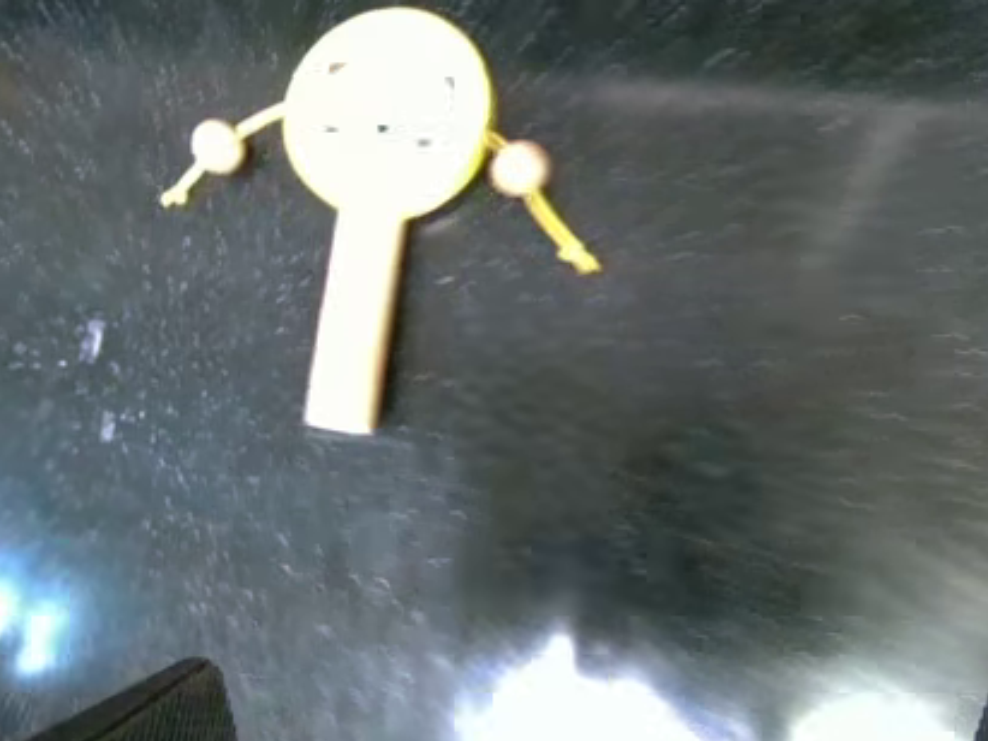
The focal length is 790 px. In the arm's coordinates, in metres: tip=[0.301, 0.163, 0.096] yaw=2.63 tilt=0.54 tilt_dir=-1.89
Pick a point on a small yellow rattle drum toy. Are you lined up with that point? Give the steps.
Small yellow rattle drum toy: pixel (373, 179)
Where the gripper would land: (648, 585)
Gap right in the image ≈ -0.066 m
Gap up in the image ≈ 0.094 m
Image right, in the arm's axes = (cos(yaw), sin(yaw)) = (cos(2.63), sin(2.63)) = (-0.872, 0.490)
Image up, in the arm's axes = (-sin(yaw), cos(yaw)) = (-0.490, -0.872)
Move = gap right × image right + gap up × image up = -0.066 × (-0.872, 0.490) + 0.094 × (-0.490, -0.872) = (0.011, -0.114) m
Target = tip + move = (0.301, 0.163) + (0.011, -0.114) = (0.312, 0.049) m
Length of the move = √(0.011² + (-0.114)²) = 0.115 m
Lined up (within 0.02 m)? 0.115 ≥ 0.02, so no
